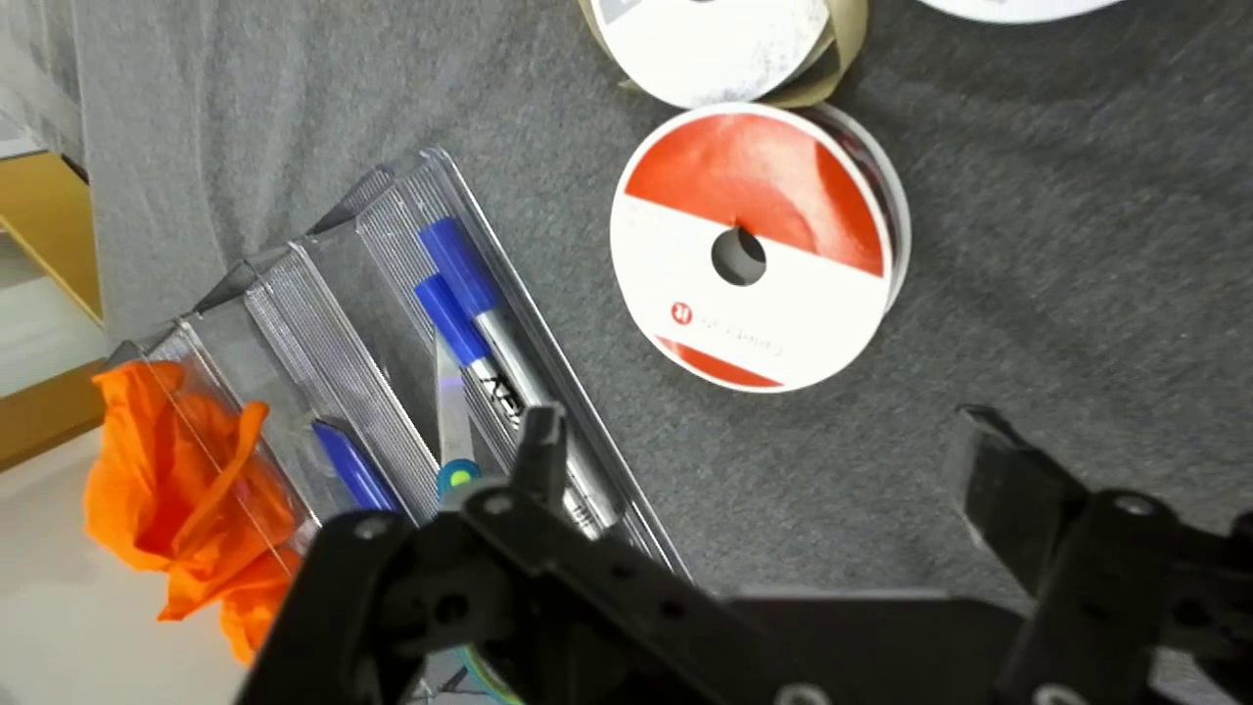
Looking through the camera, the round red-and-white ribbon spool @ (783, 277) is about 23.5cm away.
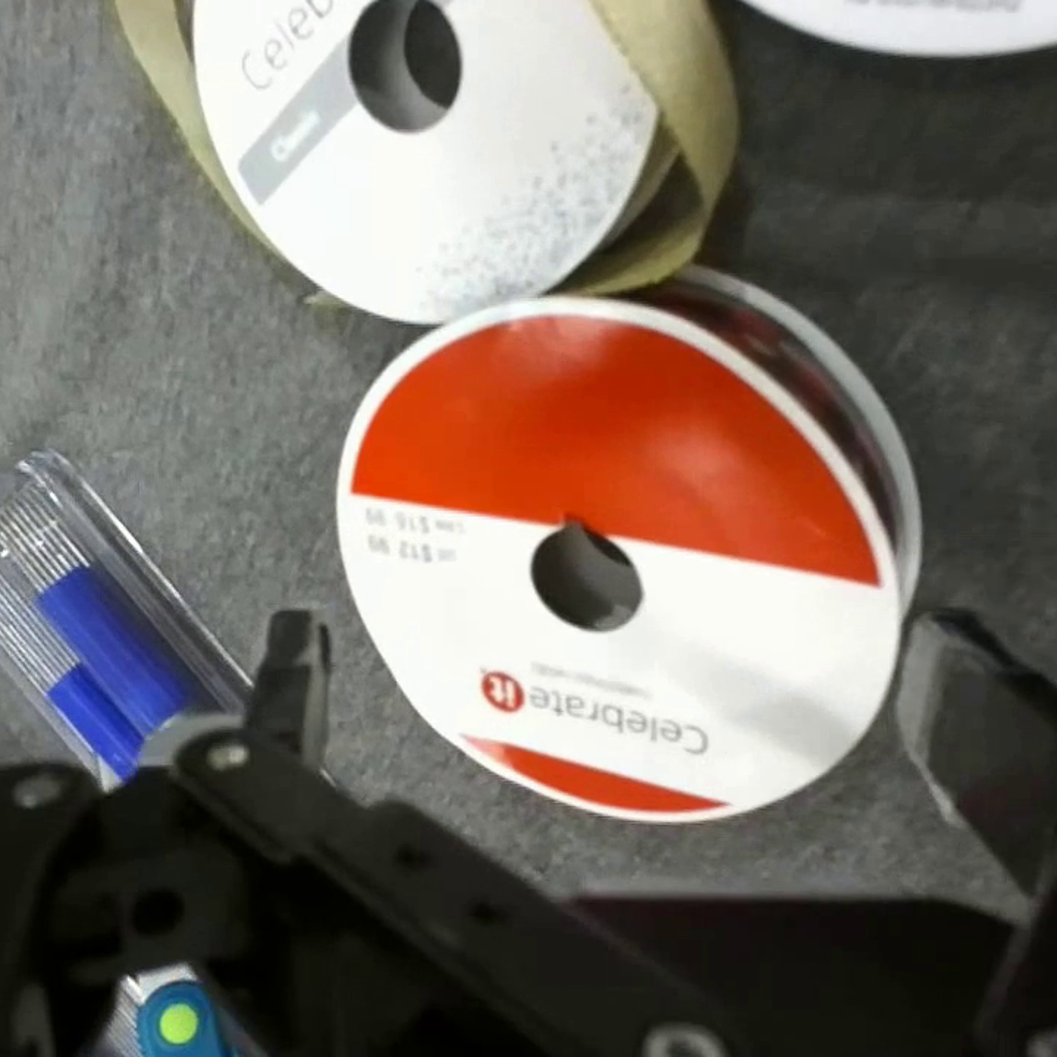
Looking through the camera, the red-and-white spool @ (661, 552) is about 17.4cm away.
